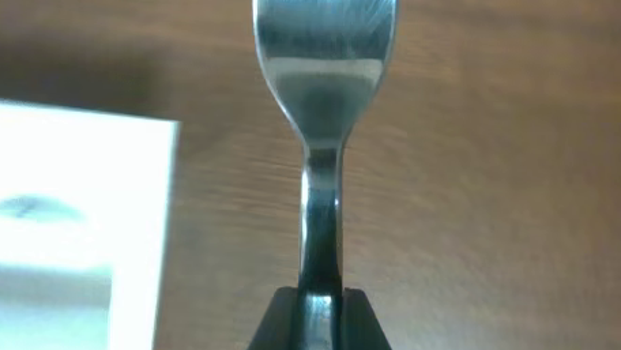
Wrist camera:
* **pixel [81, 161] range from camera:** 9.7 inches.
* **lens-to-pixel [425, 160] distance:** 10.5 inches.
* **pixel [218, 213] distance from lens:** 10.1 inches.
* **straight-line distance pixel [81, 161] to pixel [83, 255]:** 2.1 inches.
